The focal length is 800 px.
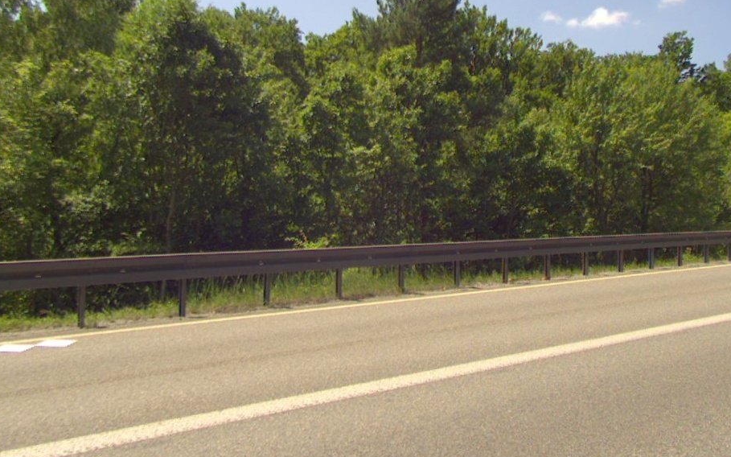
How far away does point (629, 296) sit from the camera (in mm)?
12206

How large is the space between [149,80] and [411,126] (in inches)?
312

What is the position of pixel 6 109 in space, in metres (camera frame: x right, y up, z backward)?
(-8.93, 2.83, -19.66)

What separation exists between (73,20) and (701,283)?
16210mm

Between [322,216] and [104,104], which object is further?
[322,216]

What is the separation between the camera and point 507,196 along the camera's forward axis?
1115 inches

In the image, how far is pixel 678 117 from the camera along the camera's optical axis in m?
29.2

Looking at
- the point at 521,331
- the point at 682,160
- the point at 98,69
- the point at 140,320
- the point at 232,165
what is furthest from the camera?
the point at 682,160

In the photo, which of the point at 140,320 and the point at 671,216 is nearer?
the point at 140,320

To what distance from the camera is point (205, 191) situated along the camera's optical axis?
19.4 meters

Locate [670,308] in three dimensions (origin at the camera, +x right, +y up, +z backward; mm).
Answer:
(4142, -1047, -10952)

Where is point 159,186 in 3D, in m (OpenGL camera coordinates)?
(-5.03, 1.00, -19.44)

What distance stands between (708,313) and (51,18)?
17.2 metres

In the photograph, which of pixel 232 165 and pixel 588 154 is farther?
pixel 588 154

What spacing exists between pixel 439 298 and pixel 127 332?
15.9ft

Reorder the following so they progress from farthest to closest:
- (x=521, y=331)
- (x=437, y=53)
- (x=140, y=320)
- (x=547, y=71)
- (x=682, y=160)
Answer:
(x=547, y=71) > (x=682, y=160) > (x=437, y=53) > (x=140, y=320) > (x=521, y=331)

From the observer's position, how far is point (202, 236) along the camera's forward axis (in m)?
24.0

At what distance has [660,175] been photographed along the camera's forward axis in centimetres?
3144

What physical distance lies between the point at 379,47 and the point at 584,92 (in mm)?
7412

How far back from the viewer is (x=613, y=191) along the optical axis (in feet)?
90.7

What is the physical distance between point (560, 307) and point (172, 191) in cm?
1243

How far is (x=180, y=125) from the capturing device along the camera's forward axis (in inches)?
778

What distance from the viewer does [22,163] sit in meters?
17.7
